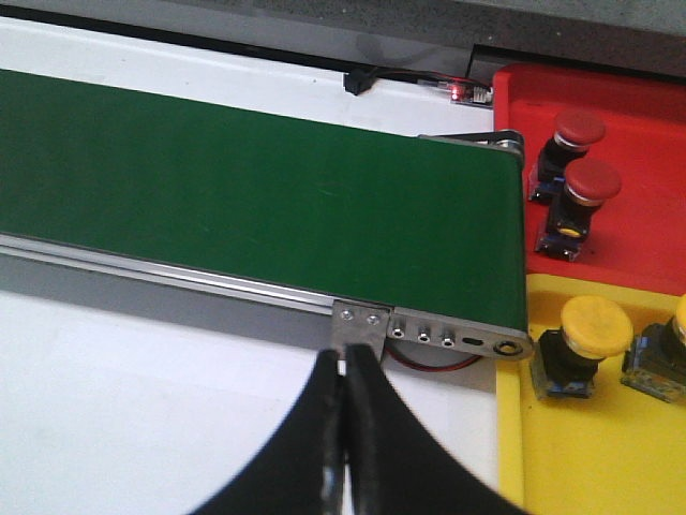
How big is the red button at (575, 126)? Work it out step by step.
Physical size ≈ 3.5 cm
Edge pixels: (556, 123), (604, 131)
Apparent size = √((604 − 556)² + (131 − 123)²) = 49 px
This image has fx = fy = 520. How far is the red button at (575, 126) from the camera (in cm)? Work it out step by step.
Distance = focal length × physical size ÷ apparent size = 520 × 3.5 ÷ 49 = 37.1 cm
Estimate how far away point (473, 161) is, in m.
0.38
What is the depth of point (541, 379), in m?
0.33
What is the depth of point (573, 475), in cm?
31.3
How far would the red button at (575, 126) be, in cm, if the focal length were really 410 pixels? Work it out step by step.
Distance = focal length × physical size ÷ apparent size = 410 × 3.5 ÷ 49 = 29.3 cm
